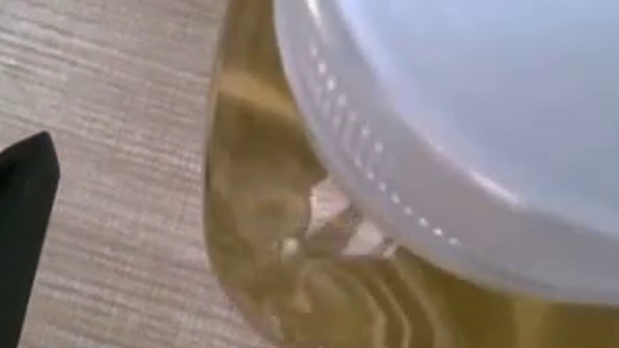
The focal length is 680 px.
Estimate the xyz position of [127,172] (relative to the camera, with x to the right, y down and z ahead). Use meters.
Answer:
(-0.059, 0.000, 0.215)

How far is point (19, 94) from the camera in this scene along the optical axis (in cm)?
21.8

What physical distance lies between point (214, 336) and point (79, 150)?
74mm

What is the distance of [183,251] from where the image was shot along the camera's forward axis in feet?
0.691

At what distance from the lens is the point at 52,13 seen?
223mm

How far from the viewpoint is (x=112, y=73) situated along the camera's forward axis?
220mm

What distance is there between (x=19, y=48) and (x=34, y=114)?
0.024m

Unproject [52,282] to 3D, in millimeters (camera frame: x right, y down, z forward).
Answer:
(-81, 34, 207)

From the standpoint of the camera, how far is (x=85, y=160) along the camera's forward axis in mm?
215

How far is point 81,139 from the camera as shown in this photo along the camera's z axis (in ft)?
0.709

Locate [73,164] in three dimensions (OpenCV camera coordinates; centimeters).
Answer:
(-7.6, -0.3, 21.5)

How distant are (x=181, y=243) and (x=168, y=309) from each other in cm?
2.1

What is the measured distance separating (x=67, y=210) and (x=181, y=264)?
0.133ft

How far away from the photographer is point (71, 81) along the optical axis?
0.720 ft

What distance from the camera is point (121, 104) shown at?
218 mm

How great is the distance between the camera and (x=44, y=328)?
0.205 meters
